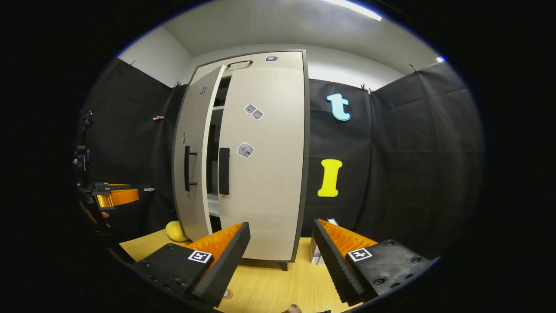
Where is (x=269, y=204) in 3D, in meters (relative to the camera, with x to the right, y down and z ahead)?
(-0.026, 0.145, 0.380)

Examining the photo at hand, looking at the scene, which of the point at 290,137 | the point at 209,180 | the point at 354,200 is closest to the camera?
the point at 290,137

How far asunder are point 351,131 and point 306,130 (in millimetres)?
849

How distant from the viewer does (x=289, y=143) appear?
380 millimetres

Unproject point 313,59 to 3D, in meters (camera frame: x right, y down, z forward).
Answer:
(0.393, -1.289, 1.150)

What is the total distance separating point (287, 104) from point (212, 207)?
0.521 meters

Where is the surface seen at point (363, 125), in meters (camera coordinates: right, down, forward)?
(0.736, -0.337, 1.026)

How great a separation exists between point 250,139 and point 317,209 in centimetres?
91.7

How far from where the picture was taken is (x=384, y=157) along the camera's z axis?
85.9cm

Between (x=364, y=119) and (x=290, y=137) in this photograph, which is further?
(x=364, y=119)

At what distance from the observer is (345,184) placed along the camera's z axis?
3.337 ft

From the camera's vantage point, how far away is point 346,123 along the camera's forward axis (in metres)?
1.030

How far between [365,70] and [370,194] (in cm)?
166.5

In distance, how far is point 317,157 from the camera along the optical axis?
1020 millimetres

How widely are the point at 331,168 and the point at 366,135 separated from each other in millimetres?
473

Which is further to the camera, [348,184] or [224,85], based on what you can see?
[348,184]

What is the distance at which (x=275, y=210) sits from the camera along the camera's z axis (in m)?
0.381

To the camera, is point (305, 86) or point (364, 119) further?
point (364, 119)

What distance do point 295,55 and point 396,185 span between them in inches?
41.65

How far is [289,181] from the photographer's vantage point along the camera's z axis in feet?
1.251

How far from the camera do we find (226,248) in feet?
0.273

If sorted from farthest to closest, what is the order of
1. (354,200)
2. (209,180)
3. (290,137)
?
(354,200) > (209,180) > (290,137)

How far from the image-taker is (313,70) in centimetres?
112.8
